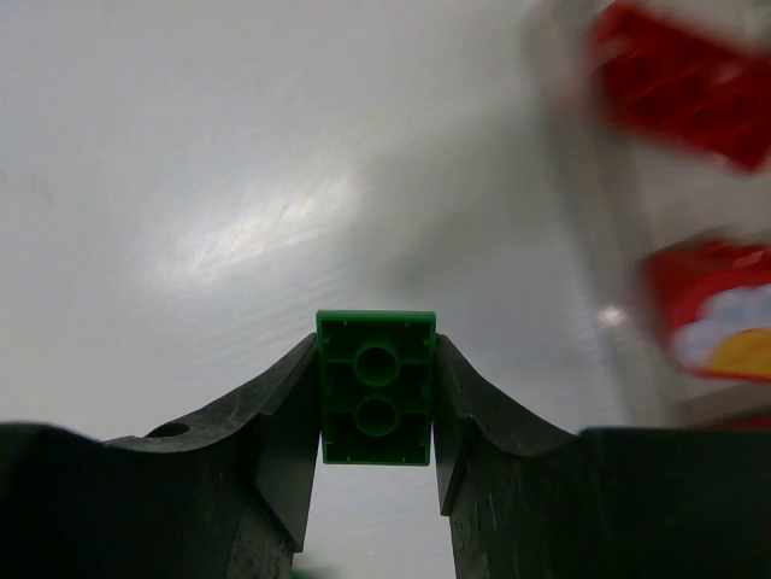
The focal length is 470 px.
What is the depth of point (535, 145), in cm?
16.9
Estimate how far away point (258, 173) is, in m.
0.177
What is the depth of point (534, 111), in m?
0.166
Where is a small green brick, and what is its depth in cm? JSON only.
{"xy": [376, 355], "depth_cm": 13.4}
